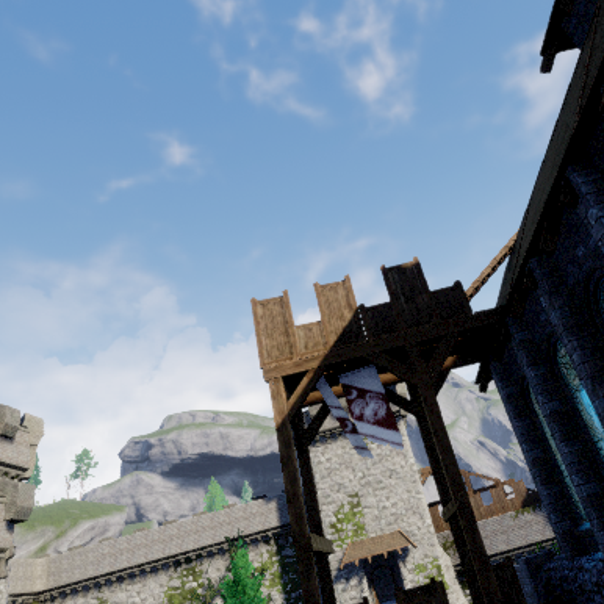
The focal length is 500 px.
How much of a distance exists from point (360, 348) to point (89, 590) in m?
45.9

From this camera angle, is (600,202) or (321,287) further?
(321,287)

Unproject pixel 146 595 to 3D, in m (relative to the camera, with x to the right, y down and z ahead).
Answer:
(-12.92, 25.06, 46.84)

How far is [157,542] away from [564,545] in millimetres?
42657

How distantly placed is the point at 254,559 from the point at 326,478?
374 inches

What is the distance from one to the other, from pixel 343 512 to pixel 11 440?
25413 millimetres

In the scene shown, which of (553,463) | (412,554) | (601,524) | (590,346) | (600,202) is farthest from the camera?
(412,554)

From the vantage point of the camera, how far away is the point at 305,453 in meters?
15.7

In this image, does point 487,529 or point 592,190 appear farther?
point 487,529

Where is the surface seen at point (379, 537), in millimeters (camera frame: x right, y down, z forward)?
(6723, 19315, 42216)

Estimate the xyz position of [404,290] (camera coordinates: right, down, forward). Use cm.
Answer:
(306, -37, 1429)

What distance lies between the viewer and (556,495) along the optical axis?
44.9 feet

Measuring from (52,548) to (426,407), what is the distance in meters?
89.2

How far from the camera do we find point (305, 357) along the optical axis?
13.8 m

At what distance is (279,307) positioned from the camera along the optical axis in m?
14.8

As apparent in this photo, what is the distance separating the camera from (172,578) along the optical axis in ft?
154

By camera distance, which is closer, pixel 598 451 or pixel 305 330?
pixel 598 451

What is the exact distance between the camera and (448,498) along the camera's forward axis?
564 inches

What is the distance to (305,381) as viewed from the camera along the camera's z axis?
44.7 feet

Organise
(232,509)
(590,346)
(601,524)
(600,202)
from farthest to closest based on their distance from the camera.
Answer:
(232,509) → (601,524) → (590,346) → (600,202)

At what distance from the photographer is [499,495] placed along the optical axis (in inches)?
1692

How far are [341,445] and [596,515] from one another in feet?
120

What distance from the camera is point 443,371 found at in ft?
52.5
